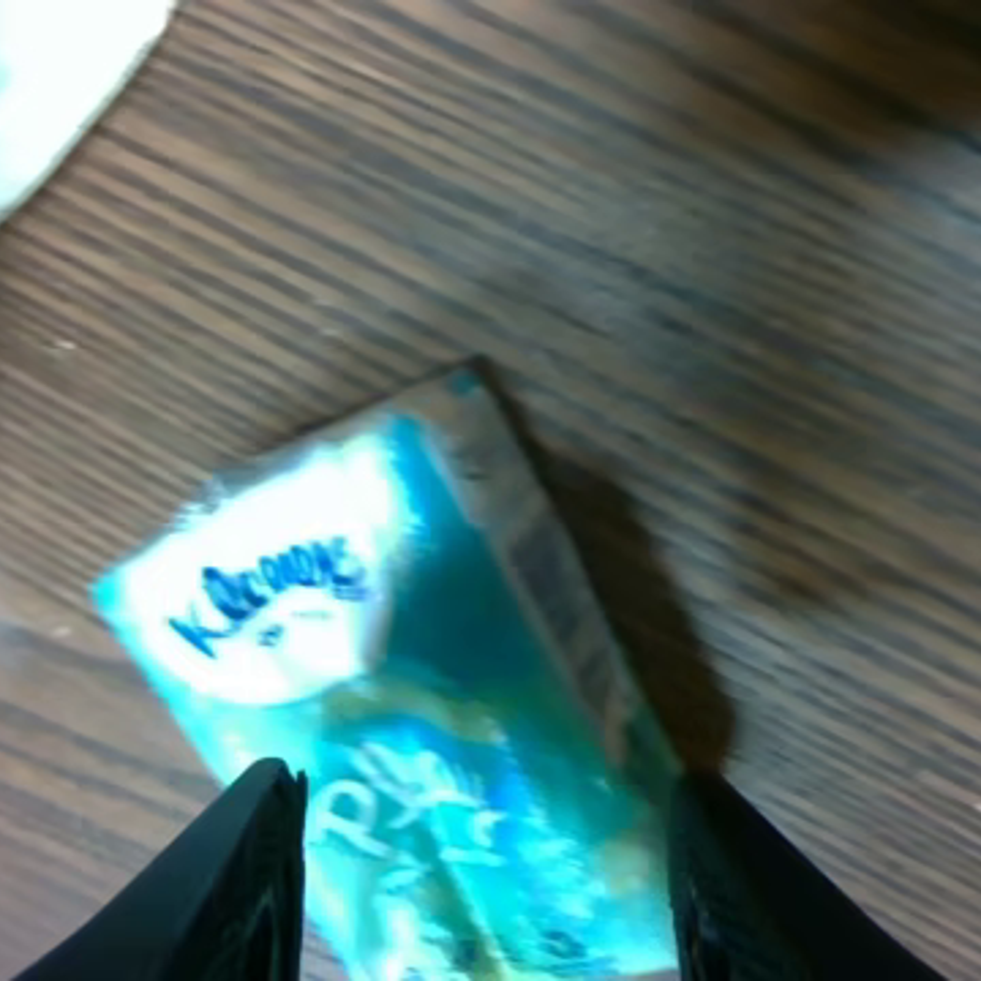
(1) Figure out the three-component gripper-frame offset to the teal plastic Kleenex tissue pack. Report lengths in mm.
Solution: 17 millimeters left / 15 millimeters up / 14 millimeters forward
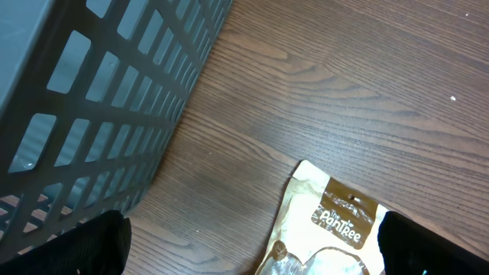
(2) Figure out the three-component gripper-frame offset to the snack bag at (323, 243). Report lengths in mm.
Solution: 95 millimeters right / 176 millimeters down / 144 millimeters forward
